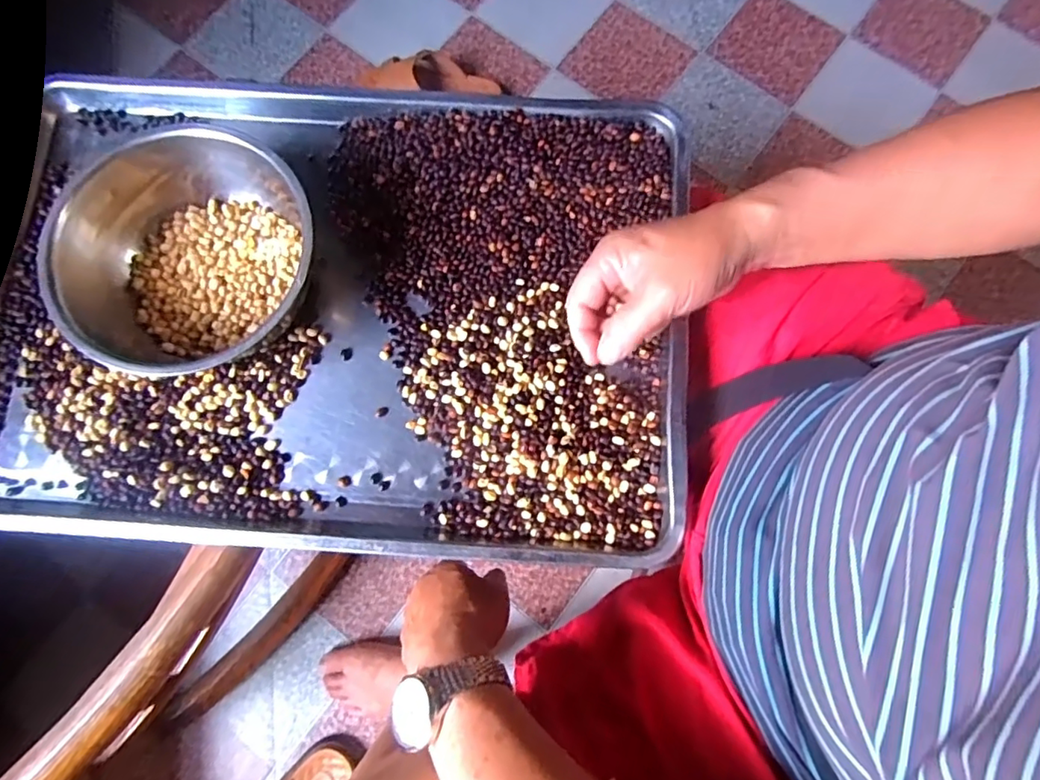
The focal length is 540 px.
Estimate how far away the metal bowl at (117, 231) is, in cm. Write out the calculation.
Endpoints: (37, 249), (313, 249)
Real size ~ 21.6 cm
Size in pixels = 313 - 37 = 276 px
Distance from the camera = focal length * real size / size in pixels = 540 * 21.6 / 276 = 42.3 cm
